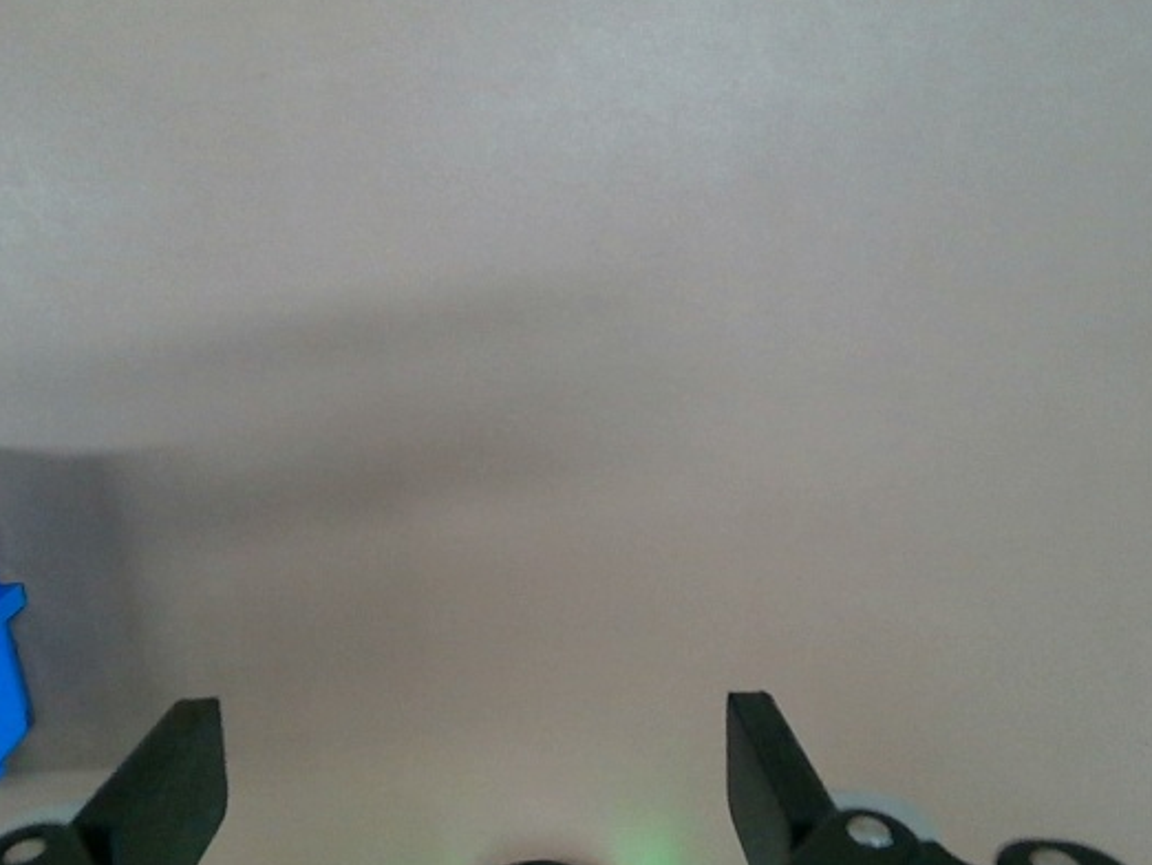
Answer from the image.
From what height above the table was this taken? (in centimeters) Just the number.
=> 59
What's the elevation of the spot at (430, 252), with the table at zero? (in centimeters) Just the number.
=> 0
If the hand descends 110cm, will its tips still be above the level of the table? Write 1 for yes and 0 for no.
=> 0
